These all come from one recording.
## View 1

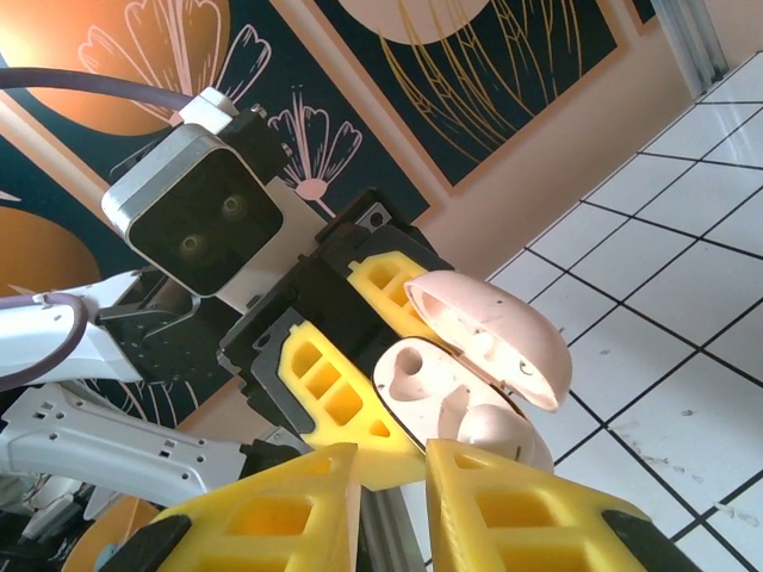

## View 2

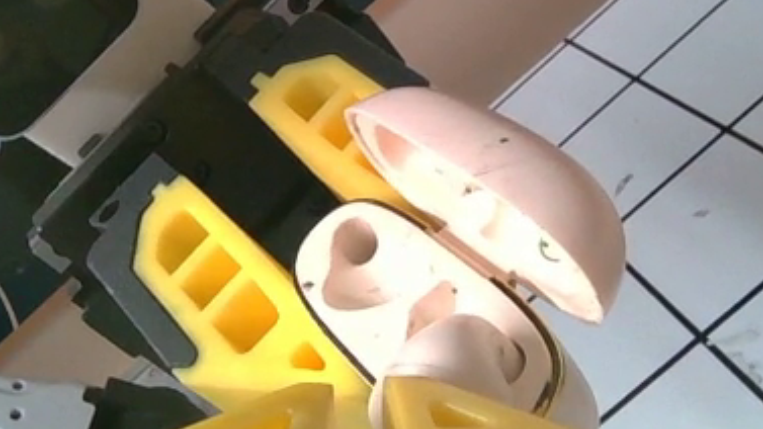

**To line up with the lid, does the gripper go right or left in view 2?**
Right

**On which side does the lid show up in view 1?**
Right

